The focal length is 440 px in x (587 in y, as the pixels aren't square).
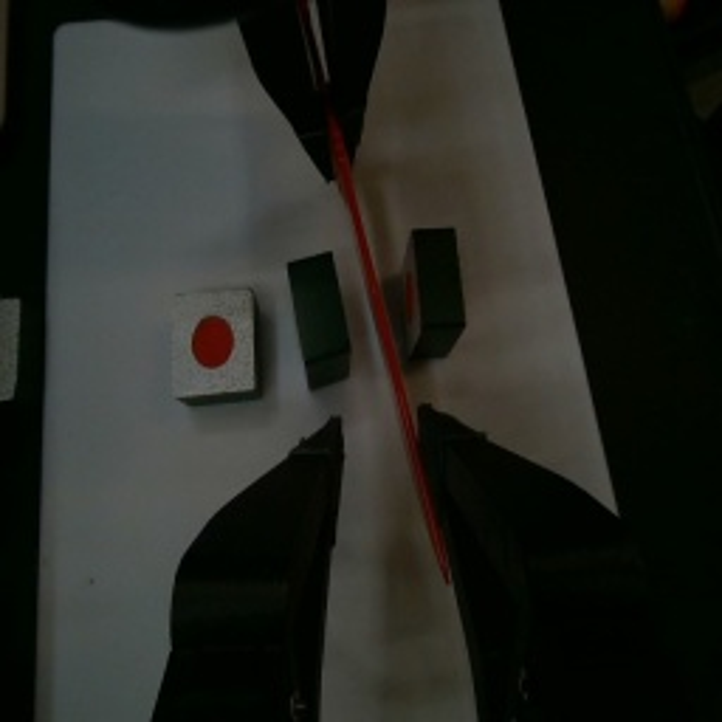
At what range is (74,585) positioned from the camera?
20.0cm

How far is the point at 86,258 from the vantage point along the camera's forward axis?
23.1 centimetres

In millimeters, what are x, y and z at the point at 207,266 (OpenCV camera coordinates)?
(-83, -41, 234)

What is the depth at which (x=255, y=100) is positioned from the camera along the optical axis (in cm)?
24.9

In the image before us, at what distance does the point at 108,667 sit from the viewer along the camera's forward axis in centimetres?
19.4

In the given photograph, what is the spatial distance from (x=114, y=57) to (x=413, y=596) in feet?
0.914

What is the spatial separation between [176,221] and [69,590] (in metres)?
0.147

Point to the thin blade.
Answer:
(368, 255)

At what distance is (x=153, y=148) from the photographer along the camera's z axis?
245 mm

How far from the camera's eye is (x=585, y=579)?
0.072m

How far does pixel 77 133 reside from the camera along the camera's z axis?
0.796ft

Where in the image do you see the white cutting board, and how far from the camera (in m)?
(170, 170), 0.243 m

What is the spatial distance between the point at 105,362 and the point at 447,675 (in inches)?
8.00

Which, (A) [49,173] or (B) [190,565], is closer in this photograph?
(B) [190,565]

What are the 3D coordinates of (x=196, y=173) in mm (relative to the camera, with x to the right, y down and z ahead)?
(-93, -82, 243)

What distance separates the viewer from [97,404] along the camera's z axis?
217 mm

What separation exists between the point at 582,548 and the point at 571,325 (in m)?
0.183

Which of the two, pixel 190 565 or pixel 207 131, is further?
pixel 207 131
